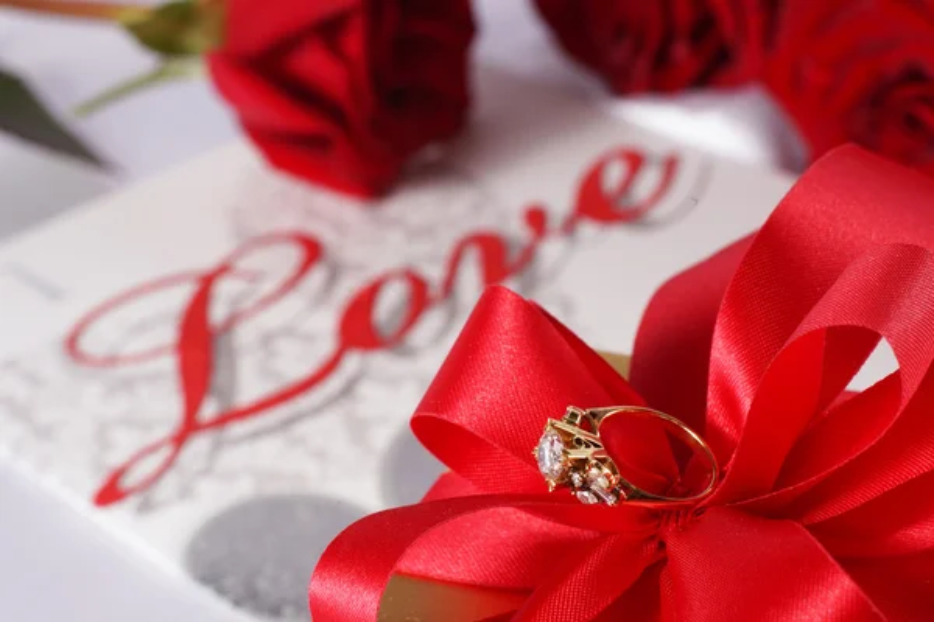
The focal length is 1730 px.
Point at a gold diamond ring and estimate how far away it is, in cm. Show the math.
Pixel: (596, 467)
Opposite edges: (533, 450), (718, 471)
Size in the image = sqrt((718 - 533)^2 + (471 - 450)^2) = 186 px
Real size ≈ 2.5 cm
Distance = focal length * real size / size in the image = 1730 * 2.5 / 186 = 23.3 cm
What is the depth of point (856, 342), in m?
0.247
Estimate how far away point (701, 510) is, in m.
0.241
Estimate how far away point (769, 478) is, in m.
0.241
